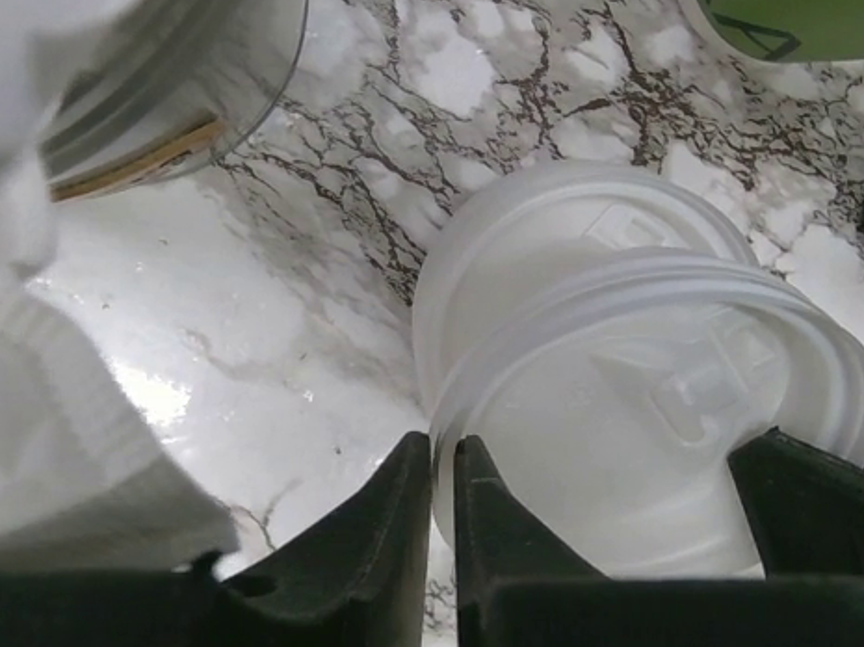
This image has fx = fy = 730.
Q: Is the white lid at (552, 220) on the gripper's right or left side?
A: right
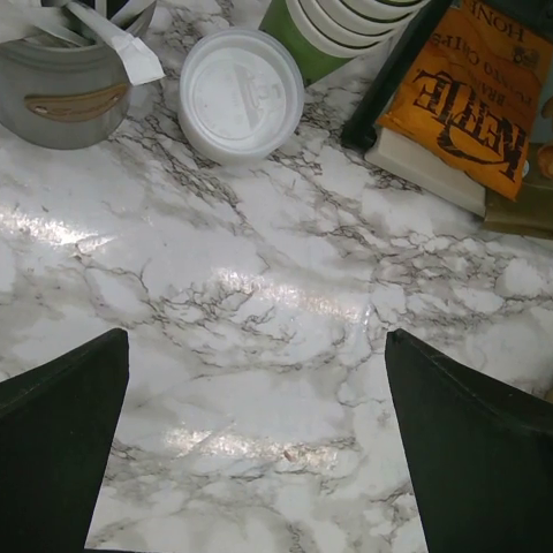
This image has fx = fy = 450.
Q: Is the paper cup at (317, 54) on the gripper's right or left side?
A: right
